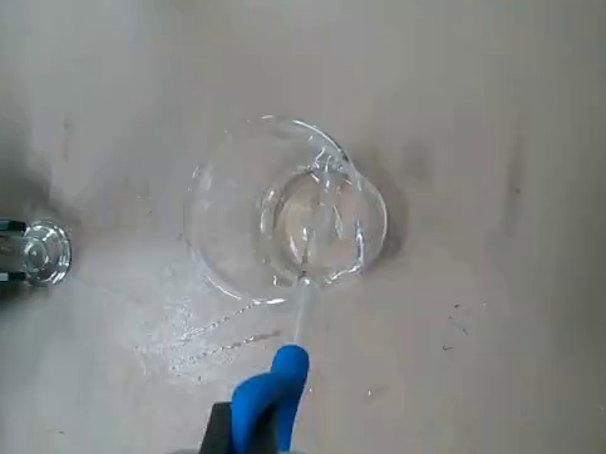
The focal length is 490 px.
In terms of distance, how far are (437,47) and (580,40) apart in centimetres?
8.3

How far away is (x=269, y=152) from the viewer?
1.189 feet

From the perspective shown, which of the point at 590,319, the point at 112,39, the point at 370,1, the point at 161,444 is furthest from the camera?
the point at 112,39

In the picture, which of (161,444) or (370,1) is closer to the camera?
(370,1)

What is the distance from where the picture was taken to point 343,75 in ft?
1.153

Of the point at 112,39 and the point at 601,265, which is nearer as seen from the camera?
the point at 601,265

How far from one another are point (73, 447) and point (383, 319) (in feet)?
0.957

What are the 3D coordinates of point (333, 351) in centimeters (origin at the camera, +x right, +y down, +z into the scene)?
(2.1, 8.8, 34.1)

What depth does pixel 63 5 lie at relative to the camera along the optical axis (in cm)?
42.7

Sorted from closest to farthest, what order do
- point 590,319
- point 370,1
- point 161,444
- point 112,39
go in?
1. point 590,319
2. point 370,1
3. point 161,444
4. point 112,39

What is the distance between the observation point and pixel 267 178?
1.184ft

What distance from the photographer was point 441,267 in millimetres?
324

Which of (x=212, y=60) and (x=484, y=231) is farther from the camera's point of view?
(x=212, y=60)

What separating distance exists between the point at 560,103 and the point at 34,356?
0.455m

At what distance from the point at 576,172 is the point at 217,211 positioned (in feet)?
0.793

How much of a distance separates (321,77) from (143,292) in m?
0.217

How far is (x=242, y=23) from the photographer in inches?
14.82

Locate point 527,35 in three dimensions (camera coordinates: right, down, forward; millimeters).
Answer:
(140, -120, 320)

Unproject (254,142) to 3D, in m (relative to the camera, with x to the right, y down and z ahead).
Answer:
(-0.037, -0.063, 0.366)

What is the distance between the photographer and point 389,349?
12.99 inches

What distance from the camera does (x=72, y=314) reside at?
406mm

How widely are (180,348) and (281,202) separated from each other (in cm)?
14.1

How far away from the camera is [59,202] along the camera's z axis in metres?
0.416
